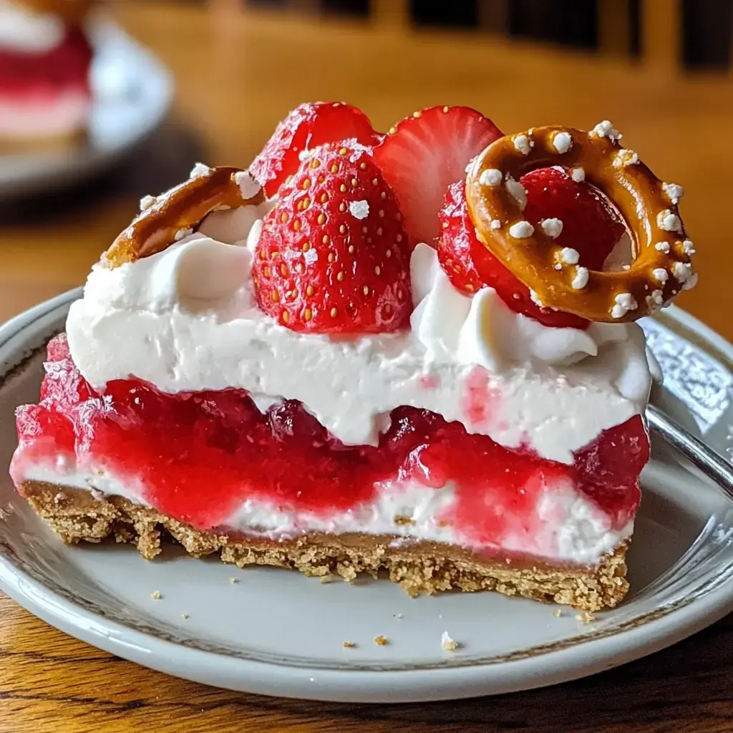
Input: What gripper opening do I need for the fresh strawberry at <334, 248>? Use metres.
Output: about 0.027 metres
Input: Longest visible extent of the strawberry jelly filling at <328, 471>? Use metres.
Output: about 0.115 metres
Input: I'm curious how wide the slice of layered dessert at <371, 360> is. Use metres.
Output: about 0.126 metres
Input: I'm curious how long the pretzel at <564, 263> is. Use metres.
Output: about 0.043 metres
